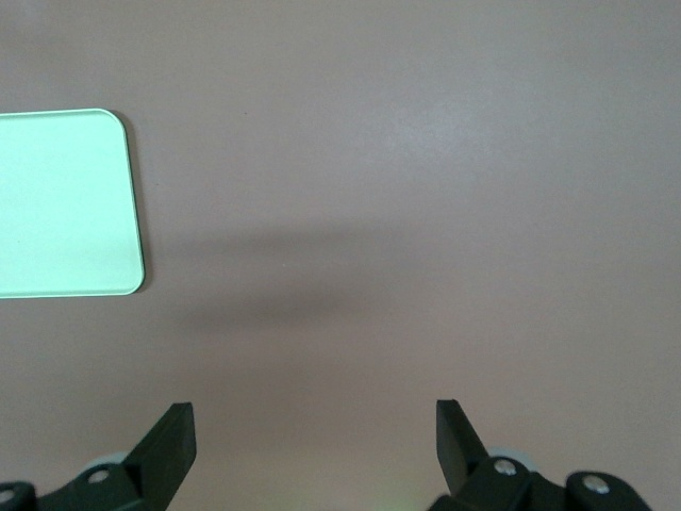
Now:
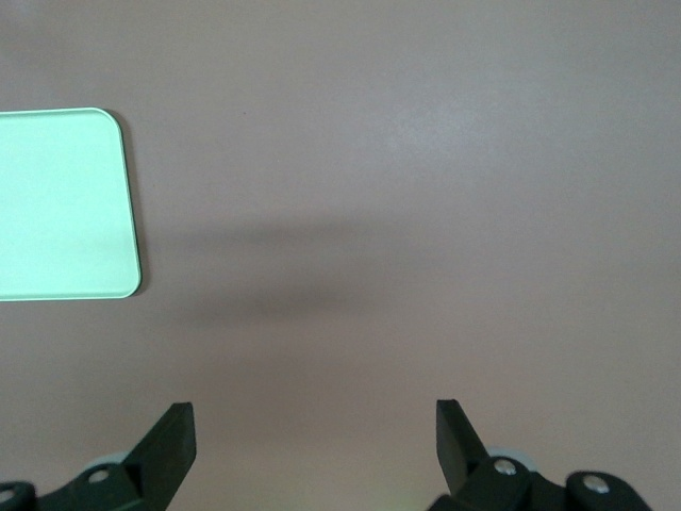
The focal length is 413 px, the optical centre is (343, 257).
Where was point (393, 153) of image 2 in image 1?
[390, 152]
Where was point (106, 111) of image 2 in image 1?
[111, 111]
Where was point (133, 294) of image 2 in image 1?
[136, 291]
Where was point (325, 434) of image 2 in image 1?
[325, 430]
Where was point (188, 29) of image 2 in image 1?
[191, 32]
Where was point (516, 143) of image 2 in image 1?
[511, 141]
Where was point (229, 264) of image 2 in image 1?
[230, 261]
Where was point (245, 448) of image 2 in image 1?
[246, 444]
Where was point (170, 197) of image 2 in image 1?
[173, 196]
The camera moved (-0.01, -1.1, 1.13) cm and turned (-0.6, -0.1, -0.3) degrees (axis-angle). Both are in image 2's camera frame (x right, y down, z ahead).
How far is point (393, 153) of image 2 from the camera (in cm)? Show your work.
Same point in image 1: (390, 152)
Lens distortion: small
Corrected for the turn = (390, 152) rotated by (0.6, 0.1, 0.3) degrees = (391, 148)
Disparity in y = 148 − 153 = -5 px, too small to triangulate
Estimated depth ≈ 54.1 cm
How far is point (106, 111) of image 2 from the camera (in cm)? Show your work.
Same point in image 1: (111, 111)
Lens distortion: small
Corrected for the turn = (111, 111) rotated by (0.6, 0.1, 0.3) degrees = (112, 105)
Disparity in x = 112 − 106 = 6 px, too small to triangulate
Estimated depth ≈ 55.3 cm
